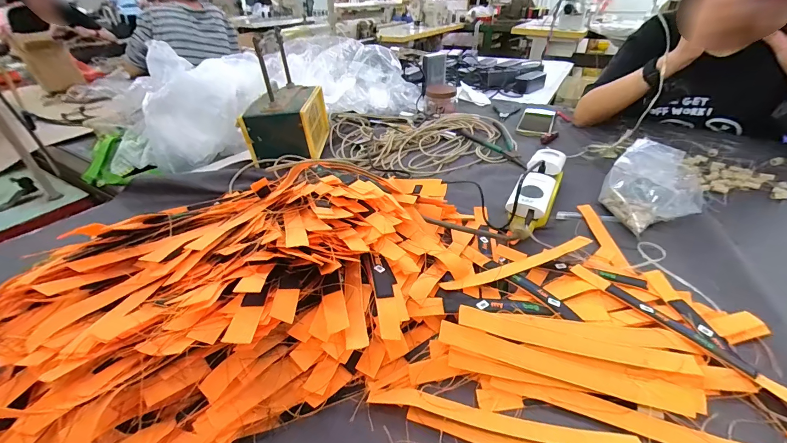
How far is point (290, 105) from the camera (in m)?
0.689
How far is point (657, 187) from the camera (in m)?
0.473
